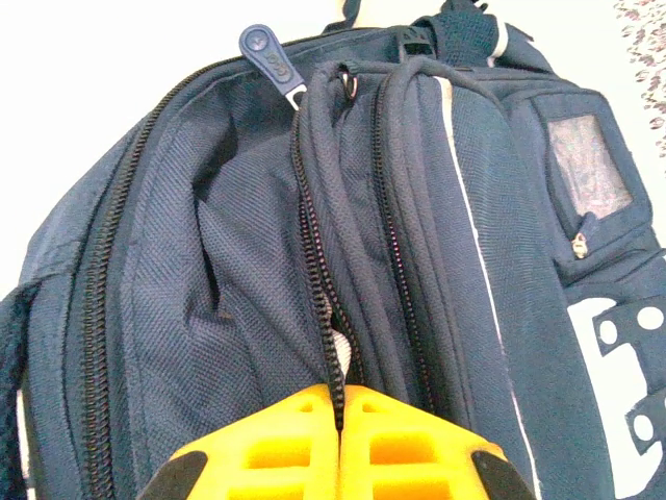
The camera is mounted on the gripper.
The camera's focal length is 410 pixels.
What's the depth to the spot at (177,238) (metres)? 0.111m
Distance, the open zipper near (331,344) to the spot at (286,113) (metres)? 0.098m
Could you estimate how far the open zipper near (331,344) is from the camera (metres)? 0.092m
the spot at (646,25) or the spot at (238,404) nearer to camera The spot at (238,404)
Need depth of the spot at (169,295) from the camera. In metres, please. 0.105m
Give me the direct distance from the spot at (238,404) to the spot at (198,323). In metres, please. 0.024m
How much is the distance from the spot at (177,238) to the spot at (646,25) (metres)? 0.589m
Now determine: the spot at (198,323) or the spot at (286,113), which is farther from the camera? The spot at (286,113)
